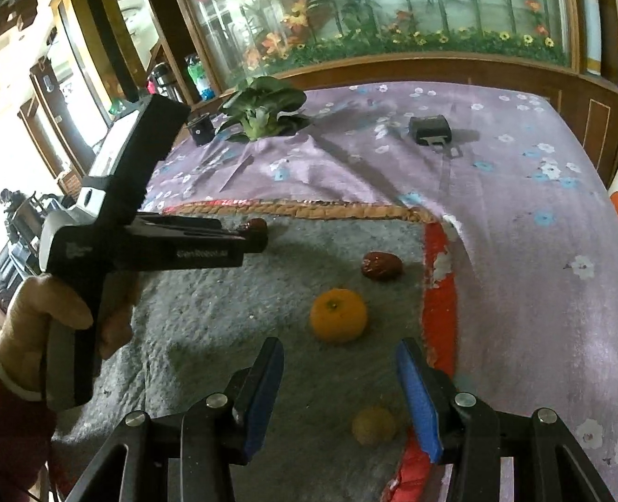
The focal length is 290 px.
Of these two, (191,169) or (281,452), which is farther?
(191,169)

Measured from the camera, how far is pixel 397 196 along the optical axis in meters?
0.255

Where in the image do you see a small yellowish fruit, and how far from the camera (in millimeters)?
[374,426], 113 millimeters

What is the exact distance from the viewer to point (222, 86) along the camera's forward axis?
4.622 feet

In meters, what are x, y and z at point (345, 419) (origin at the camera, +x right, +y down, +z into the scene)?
(0.018, 0.090, 0.134)

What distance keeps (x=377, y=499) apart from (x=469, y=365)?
0.088 metres

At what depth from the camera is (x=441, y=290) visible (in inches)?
6.55

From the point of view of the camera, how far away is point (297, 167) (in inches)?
13.02

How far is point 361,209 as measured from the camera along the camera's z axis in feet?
0.781

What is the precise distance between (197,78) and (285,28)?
0.587 metres

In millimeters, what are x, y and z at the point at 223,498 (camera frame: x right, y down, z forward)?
(-19, 49, 40)

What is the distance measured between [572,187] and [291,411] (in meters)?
0.313

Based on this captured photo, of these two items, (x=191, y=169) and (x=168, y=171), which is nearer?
(x=191, y=169)

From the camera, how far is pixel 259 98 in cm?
41.3

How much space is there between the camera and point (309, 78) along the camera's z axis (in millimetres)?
1186

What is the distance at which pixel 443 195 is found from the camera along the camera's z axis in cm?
24.1

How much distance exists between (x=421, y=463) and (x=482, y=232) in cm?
17.2

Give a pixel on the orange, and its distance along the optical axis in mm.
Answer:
(339,314), 154 mm

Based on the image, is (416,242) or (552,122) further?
(552,122)
